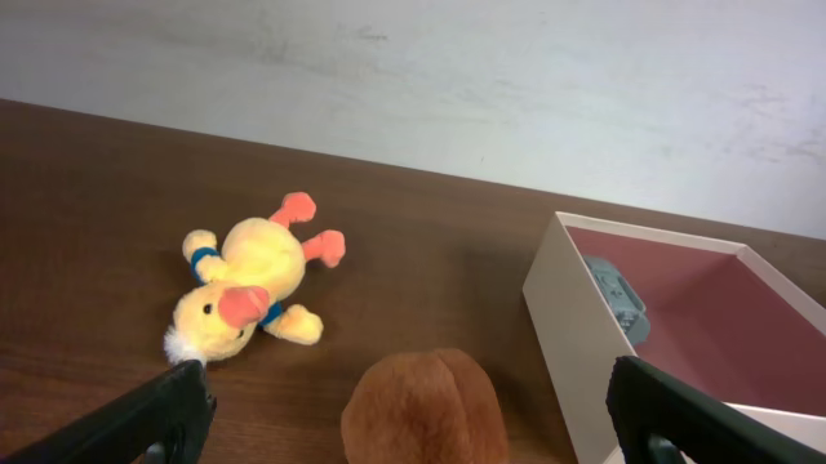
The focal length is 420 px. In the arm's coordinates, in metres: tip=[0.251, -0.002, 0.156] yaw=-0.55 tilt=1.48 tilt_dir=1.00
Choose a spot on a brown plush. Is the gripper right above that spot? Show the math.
Brown plush: at (422, 414)
Where the gripper would land: below the picture
Gap right in the picture ≈ 0.022 m
Gap up in the picture ≈ 0.054 m
Picture right, in the arm's axes = (cos(yaw), sin(yaw)) = (cos(-0.55), sin(-0.55)) = (0.853, -0.523)
Picture up, in the arm's axes = (-sin(yaw), cos(yaw)) = (0.523, 0.853)
Move = gap right * picture right + gap up * picture up = 0.022 * (0.853, -0.523) + 0.054 * (0.523, 0.853) = (0.047, 0.035) m
Goal = tip + move = (0.251, -0.002) + (0.047, 0.035) = (0.298, 0.033) m
Distance to move = sqrt(0.047^2 + 0.035^2) = 0.059 m
Lined up (within 0.02 m)? 0.059 >= 0.02, so no
